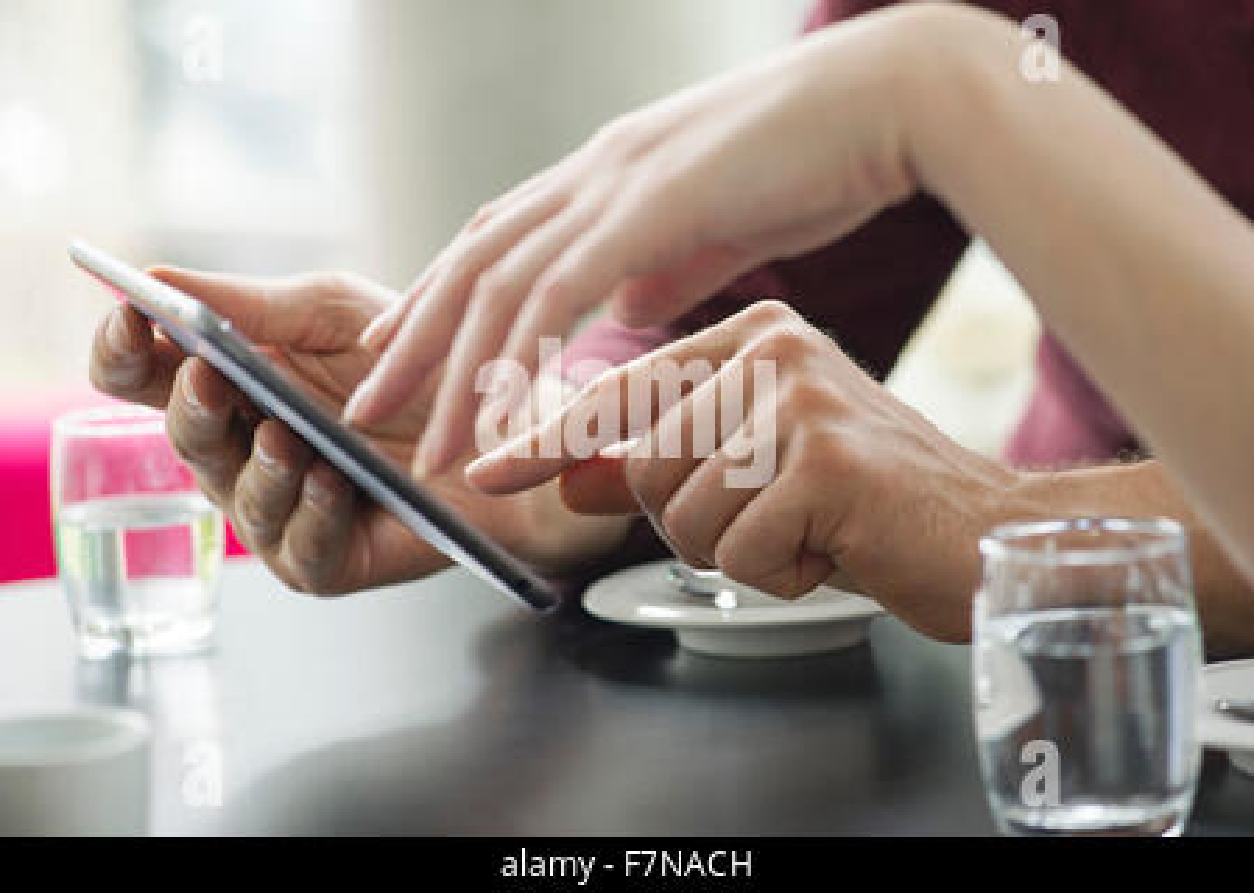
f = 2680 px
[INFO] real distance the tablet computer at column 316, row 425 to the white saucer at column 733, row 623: 0.196 m
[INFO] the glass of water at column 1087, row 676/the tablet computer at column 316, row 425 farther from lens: the tablet computer
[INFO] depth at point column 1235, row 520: 0.778 m
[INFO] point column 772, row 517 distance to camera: 0.930 m
